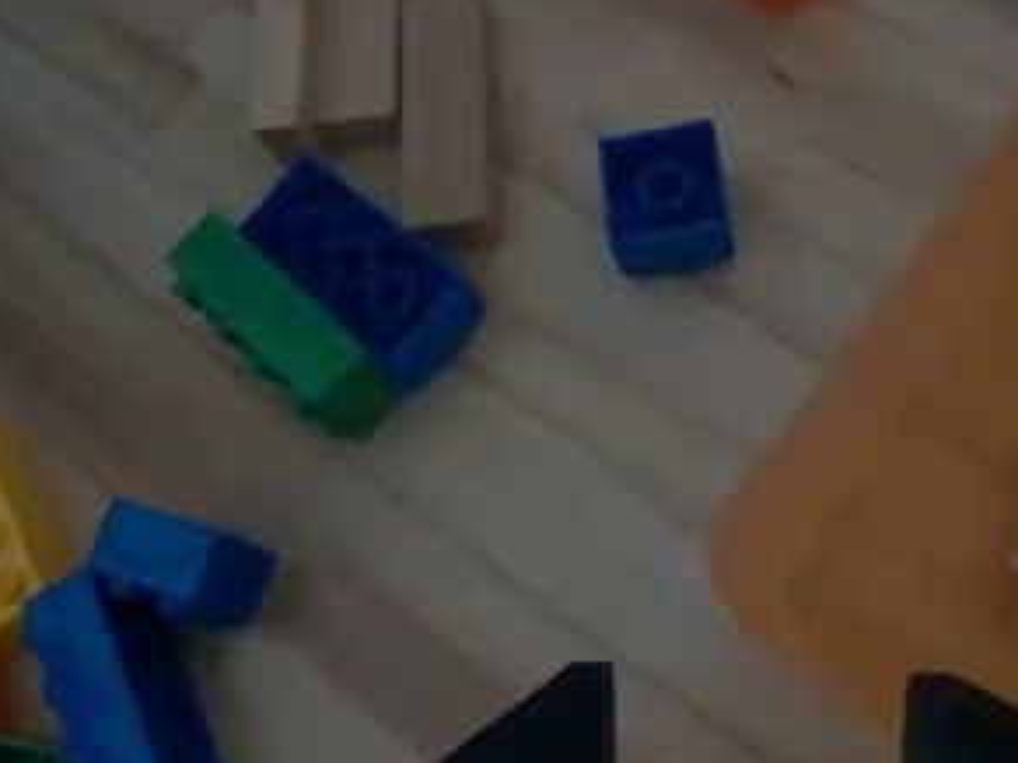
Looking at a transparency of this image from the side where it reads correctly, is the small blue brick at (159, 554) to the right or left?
left

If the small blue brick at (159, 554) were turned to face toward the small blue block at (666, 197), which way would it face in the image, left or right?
right

